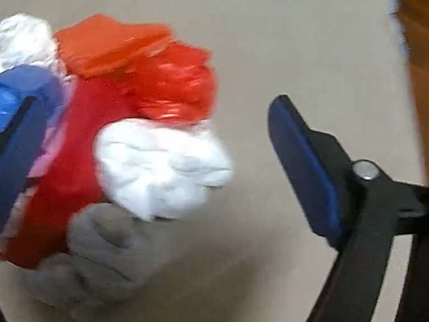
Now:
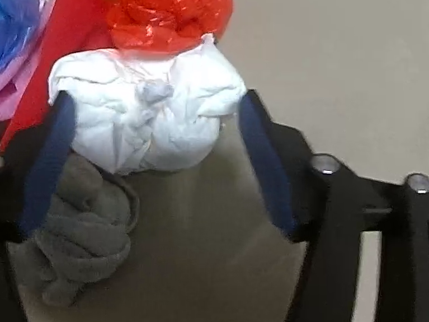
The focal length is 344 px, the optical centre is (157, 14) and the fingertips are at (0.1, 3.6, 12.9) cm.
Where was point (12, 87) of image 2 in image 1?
[45, 150]
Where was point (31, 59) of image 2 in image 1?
[59, 130]
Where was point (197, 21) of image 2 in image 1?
[194, 104]
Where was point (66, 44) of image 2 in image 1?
[90, 122]
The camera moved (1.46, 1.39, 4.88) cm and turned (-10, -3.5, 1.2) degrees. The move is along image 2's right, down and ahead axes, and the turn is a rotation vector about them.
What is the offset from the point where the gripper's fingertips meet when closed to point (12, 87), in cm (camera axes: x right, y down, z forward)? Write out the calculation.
In image 1: (45, 150)
Lens distortion: significant, but it mostly cancels in the depth
With the camera's turn undone = (45, 150) rotated by (10, 3.5, -1.2) degrees = (75, 85)
Parallax in x = 75 - 12 = 63 px
Pixels from centre = 75 - 157 = -82 px
Depth = (focal length × move right - pixels from centre × move ahead) / parallax = (344 × 1.46 - (-82) × 4.88) / 63 = (502.24 - (-400.16)) / 63 = 902.4 / 63 = 14.3 cm
Right of the camera ≈ -6.6 cm
Down from the camera ≈ 3.3 cm
From the fingertips = (right, down, depth) - fingertips = (-6.6, 3.3, 14.3) - (0.1, 3.6, 12.9) = (-6.7, -0.3, 1.4) cm
Would the fingertips close on that exact spot? no
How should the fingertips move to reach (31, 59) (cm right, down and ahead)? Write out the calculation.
In image 1: (59, 130)
Lens distortion: significant, but it mostly cancels in the depth
With the camera's turn undone = (59, 130) rotated by (10, 3.5, -1.2) degrees = (87, 67)
Parallax in x = 87 - 31 = 56 px
Pixels from centre = 87 - 157 = -70 px
Depth = (focal length × move right - pixels from centre × move ahead) / parallax = (344 × 1.46 - (-70) × 4.88) / 56 = (502.24 - (-341.6)) / 56 = 843.84 / 56 = 15.1 cm
Right of the camera ≈ -5.8 cm
Down from the camera ≈ 2.1 cm
From the fingertips = (right, down, depth) - fingertips = (-5.8, 2.1, 15.1) - (0.1, 3.6, 12.9) = (-5.9, -1.5, 2.2) cm
Would the fingertips close on that exact spot? no
